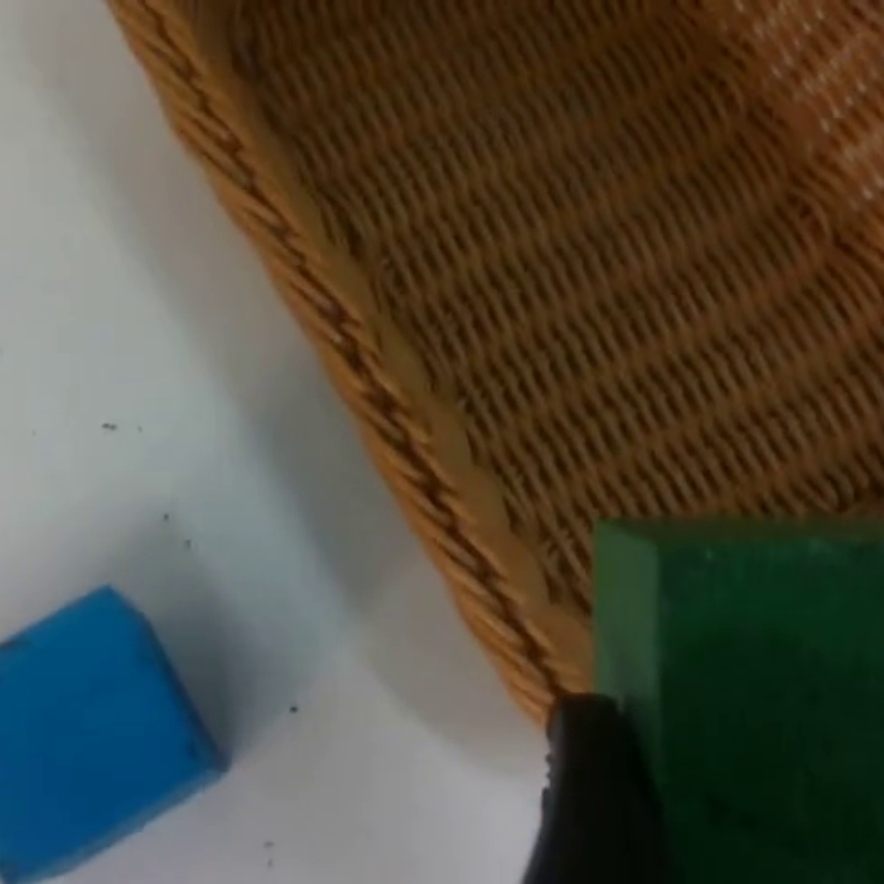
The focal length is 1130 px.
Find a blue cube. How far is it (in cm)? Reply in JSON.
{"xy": [67, 732], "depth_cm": 25.7}
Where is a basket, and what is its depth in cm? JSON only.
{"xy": [636, 258], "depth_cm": 34.0}
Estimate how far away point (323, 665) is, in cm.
31.2
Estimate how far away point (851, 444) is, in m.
0.33
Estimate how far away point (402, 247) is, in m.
0.34
